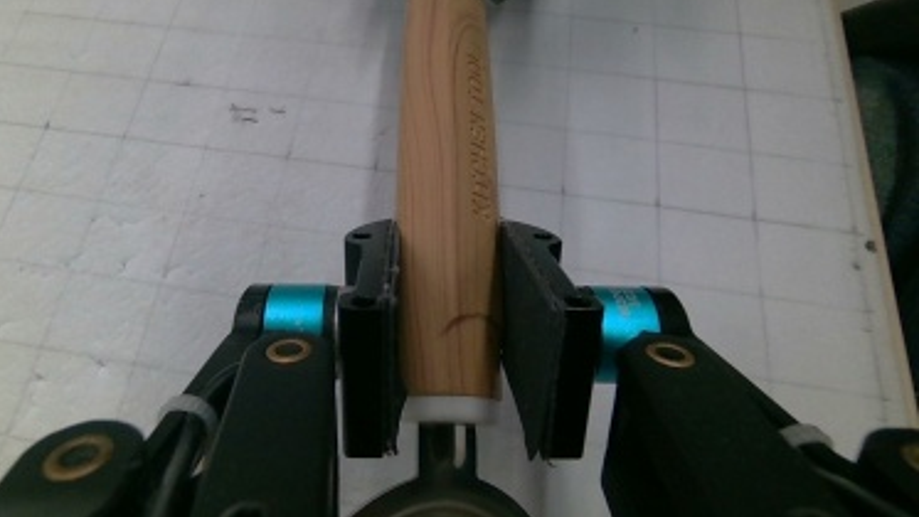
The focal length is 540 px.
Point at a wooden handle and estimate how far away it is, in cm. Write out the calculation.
Location: (449, 183)
Edges: (399, 173), (492, 171)
Apparent size = sqrt((492 - 399)**2 + (173 - 171)**2) = 93 px
Physical size ~ 1.8 cm
Depth = focal length * physical size / apparent size = 540 * 1.8 / 93 = 10.5 cm
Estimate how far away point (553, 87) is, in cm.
14.8
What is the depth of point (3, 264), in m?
0.14
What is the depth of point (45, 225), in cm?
13.9
